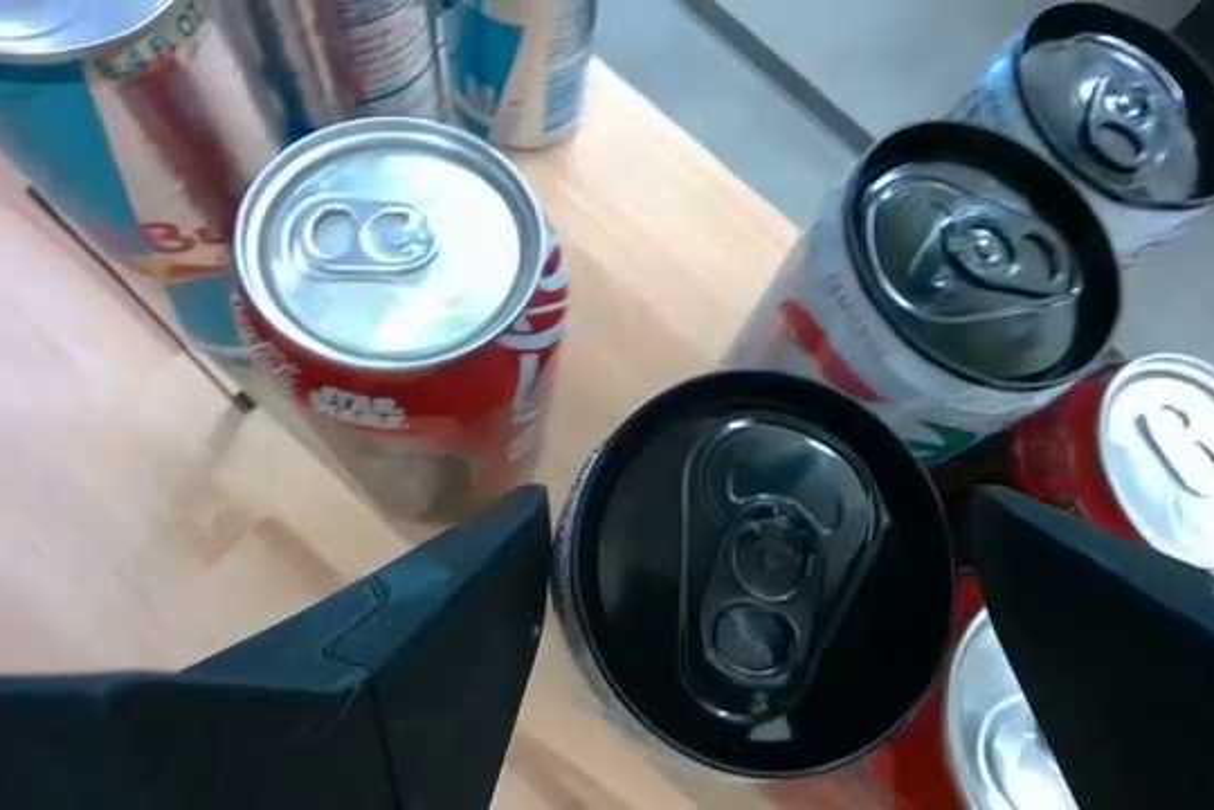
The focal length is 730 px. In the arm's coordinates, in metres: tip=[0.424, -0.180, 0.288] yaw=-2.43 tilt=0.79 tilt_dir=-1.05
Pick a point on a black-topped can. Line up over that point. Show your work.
Black-topped can: pixel (752, 581)
Where the gripper would land: (780, 523)
Offset right in the image ≈ -0.006 m
Offset up in the image ≈ -0.010 m
Image right, in the arm's axes = (cos(yaw), sin(yaw)) = (cos(-2.43), sin(-2.43)) = (-0.757, -0.653)
Image up, in the arm's axes = (-sin(yaw), cos(yaw)) = (0.653, -0.757)
Move = offset right × image right + offset up × image up = -0.006 × (-0.757, -0.653) + (-0.010) × (0.653, -0.757) = (-0.002, 0.011) m
New position = tip + move = (0.424, -0.180) + (-0.002, 0.011) = (0.422, -0.169) m
Length of the move = √((-0.002)² + 0.011²) = 0.011 m
Already lined up (within 0.02 m)? 0.011 < 0.02, so yes
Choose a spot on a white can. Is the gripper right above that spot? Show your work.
White can: pixel (936, 304)
Where the gripper would land: (780, 523)
Offset right in the image ≈ 0.027 m
Offset up in the image ≈ 0.037 m
Image right, in the arm's axes = (cos(yaw), sin(yaw)) = (cos(-2.43), sin(-2.43)) = (-0.757, -0.653)
Image up, in the arm's axes = (-sin(yaw), cos(yaw)) = (0.653, -0.757)
Move = offset right × image right + offset up × image up = 0.027 × (-0.757, -0.653) + 0.037 × (0.653, -0.757) = (0.004, -0.046) m
New position = tip + move = (0.424, -0.180) + (0.004, -0.046) = (0.428, -0.226) m
Length of the move = √(0.004² + (-0.046)²) = 0.046 m
Lined up (within 0.02 m)? 0.046 ≥ 0.02, so no
